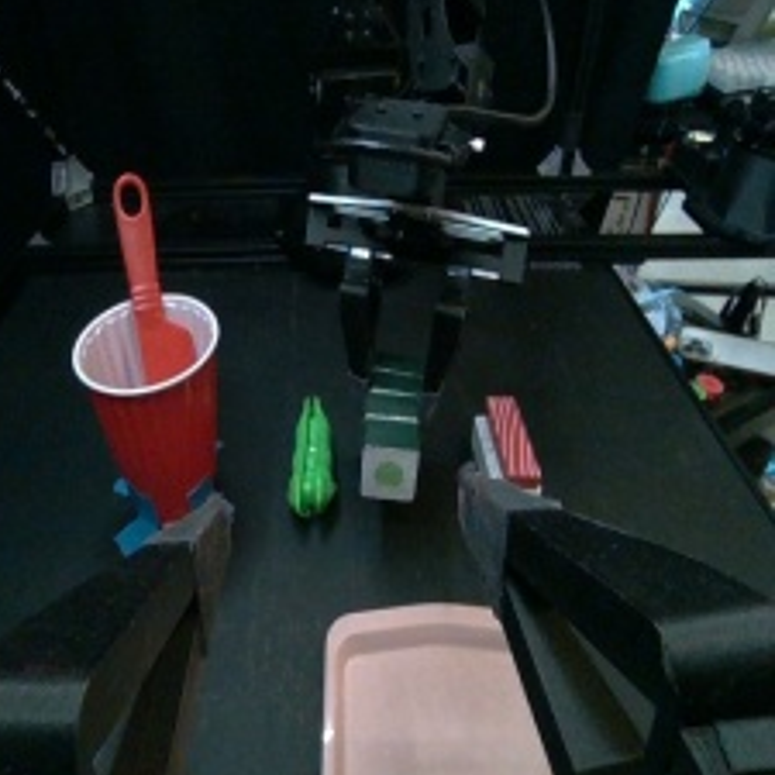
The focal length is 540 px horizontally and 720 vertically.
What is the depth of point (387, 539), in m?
0.419
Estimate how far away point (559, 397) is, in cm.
52.6
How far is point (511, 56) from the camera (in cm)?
85.1
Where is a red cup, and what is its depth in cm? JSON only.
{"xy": [160, 435], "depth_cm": 37.3}
